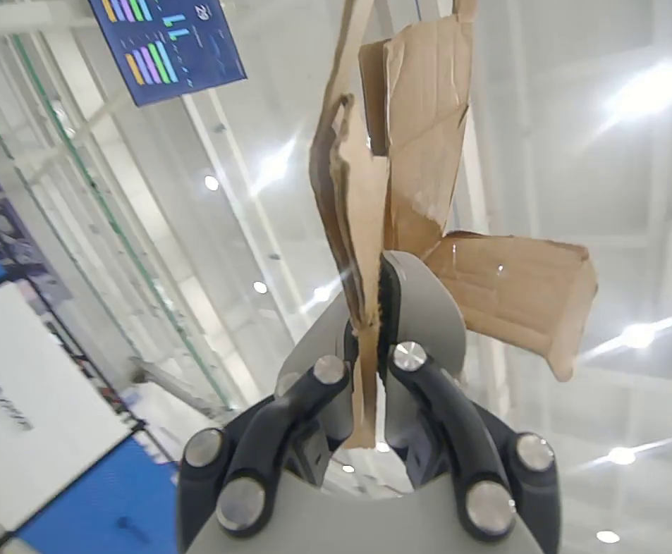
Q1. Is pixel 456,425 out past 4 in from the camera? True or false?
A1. false

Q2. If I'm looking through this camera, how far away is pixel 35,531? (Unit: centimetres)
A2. 257.4 cm

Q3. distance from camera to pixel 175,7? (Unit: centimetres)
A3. 286.1 cm

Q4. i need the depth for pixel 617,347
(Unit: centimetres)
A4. 333.8 cm

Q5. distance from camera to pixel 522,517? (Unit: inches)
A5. 2.3 in

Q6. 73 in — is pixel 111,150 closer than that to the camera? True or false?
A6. false

